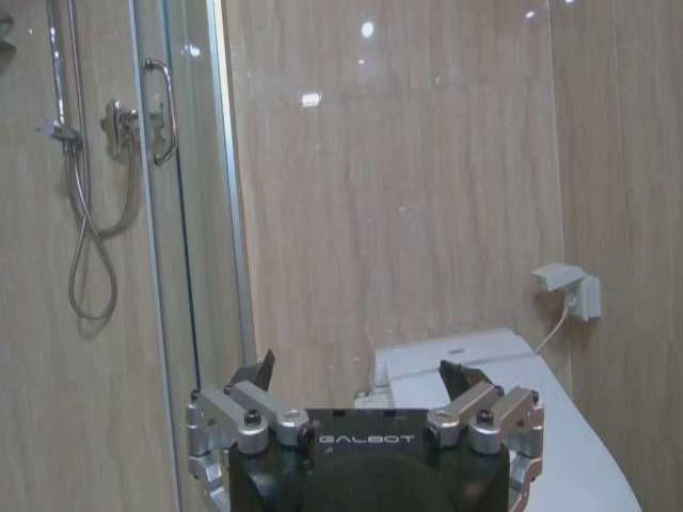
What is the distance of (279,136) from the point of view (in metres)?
1.124

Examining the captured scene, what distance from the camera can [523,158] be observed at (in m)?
1.128

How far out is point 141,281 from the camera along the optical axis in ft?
3.627

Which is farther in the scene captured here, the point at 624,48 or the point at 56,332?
the point at 56,332

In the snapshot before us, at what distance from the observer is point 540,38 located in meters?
1.129

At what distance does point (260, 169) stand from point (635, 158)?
40.92 inches

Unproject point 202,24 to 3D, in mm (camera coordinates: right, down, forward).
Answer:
(-447, -558, 1075)

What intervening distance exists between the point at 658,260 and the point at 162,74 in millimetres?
1395

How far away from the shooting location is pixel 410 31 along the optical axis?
1.122 metres

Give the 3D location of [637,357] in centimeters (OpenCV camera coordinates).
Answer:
(76.7, 19.0, 89.6)

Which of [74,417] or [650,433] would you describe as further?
[74,417]

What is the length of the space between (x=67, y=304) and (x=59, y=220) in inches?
8.08

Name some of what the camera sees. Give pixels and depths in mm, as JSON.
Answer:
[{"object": "lid", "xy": [582, 449], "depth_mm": 630}]

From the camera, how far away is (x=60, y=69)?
107.8 centimetres

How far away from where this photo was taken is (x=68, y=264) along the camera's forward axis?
1.101m

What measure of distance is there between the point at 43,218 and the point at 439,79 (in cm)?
132.1

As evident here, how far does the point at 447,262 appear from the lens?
1135 millimetres
